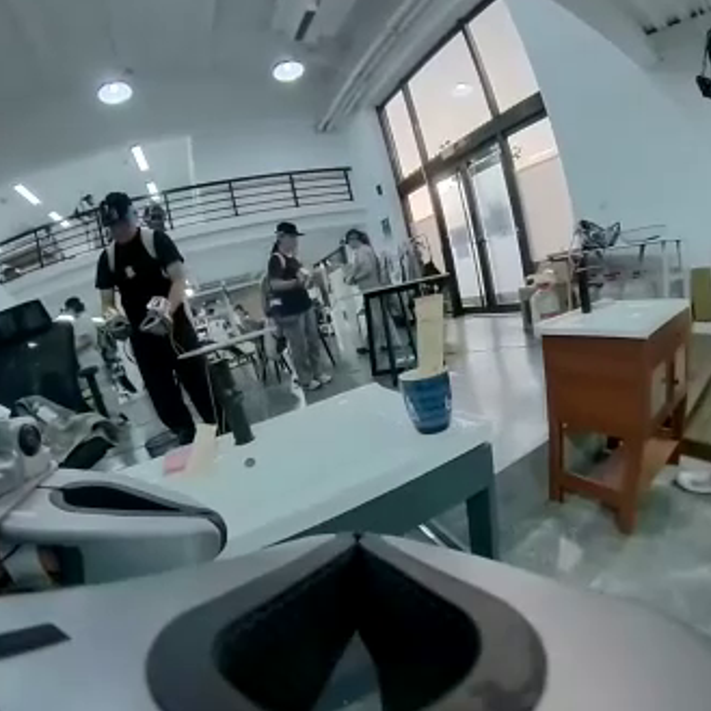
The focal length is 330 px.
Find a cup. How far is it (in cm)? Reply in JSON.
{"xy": [424, 392], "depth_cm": 46.8}
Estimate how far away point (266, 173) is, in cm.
575.4
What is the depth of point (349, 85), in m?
4.689
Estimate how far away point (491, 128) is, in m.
3.606
